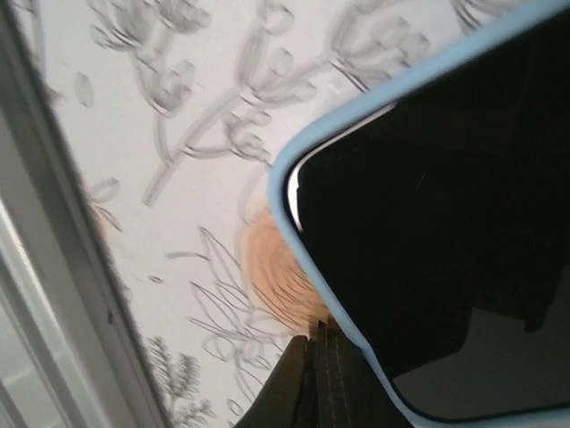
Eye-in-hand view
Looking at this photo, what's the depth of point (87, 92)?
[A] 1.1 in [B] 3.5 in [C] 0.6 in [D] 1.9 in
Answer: B
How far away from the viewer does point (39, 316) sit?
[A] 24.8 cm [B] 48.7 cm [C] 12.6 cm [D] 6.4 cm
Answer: C
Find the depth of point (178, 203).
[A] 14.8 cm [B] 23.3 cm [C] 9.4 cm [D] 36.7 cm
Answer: C
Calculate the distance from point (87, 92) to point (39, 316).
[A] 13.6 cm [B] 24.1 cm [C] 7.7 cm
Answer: C
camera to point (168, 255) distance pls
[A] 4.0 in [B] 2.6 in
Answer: A
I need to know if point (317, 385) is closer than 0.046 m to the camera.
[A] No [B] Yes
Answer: A
